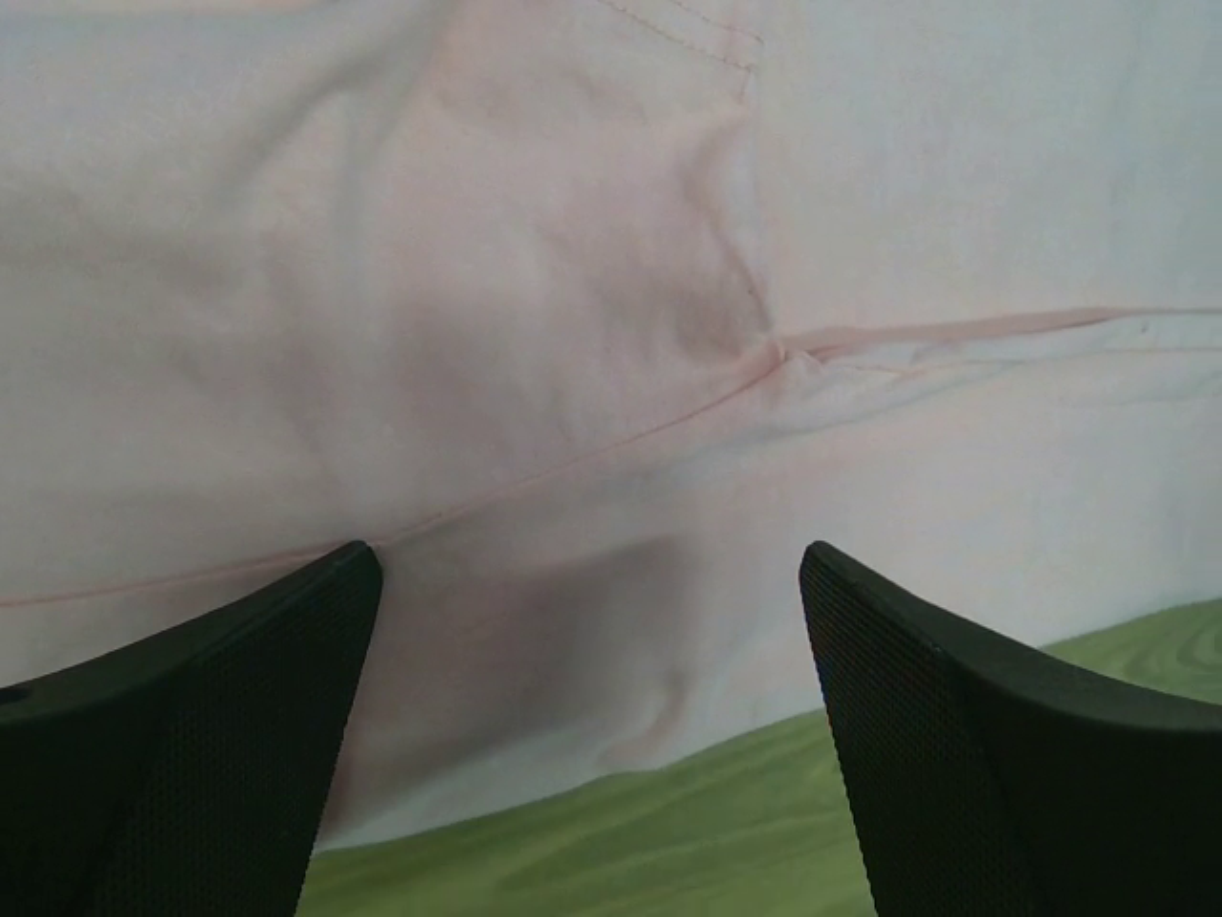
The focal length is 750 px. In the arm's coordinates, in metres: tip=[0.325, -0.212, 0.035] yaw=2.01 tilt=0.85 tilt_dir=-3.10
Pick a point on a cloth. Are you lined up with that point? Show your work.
Cloth: at (579, 304)
Going straight down, the gripper lands at: (547, 541)
Offset right in the image ≈ 0.007 m
Offset up in the image ≈ 0.053 m
Image right, in the arm's axes = (cos(yaw), sin(yaw)) = (cos(2.01), sin(2.01)) = (-0.425, 0.905)
Image up, in the arm's axes = (-sin(yaw), cos(yaw)) = (-0.905, -0.425)
Move = offset right × image right + offset up × image up = 0.007 × (-0.425, 0.905) + 0.053 × (-0.905, -0.425) = (-0.051, -0.016) m
New position = tip + move = (0.325, -0.212) + (-0.051, -0.016) = (0.274, -0.228) m
Length of the move = √((-0.051)² + (-0.016)²) = 0.053 m
Lined up (within 0.02 m)? 0.053 ≥ 0.02, so no
